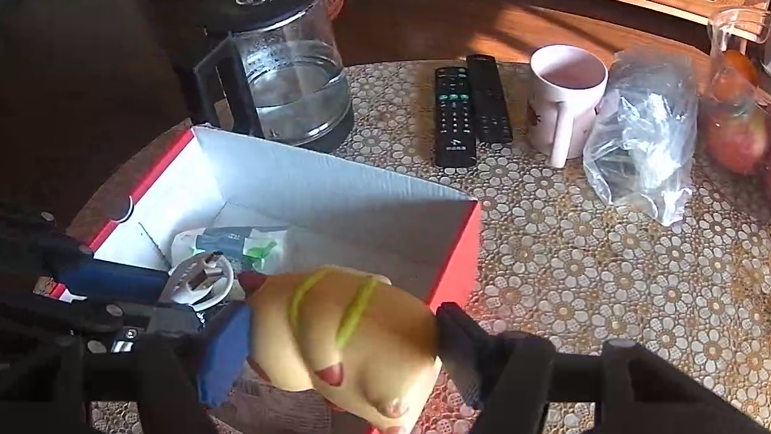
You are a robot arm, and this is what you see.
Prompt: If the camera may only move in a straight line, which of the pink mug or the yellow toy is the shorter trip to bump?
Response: the yellow toy

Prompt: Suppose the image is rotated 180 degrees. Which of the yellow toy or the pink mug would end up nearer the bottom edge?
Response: the pink mug

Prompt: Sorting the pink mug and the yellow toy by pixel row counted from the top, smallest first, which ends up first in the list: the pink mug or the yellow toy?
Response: the pink mug

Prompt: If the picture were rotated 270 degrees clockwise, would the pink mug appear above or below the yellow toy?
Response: above

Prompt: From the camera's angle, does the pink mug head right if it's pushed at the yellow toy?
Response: no

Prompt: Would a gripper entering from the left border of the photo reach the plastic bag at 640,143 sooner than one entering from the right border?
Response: no

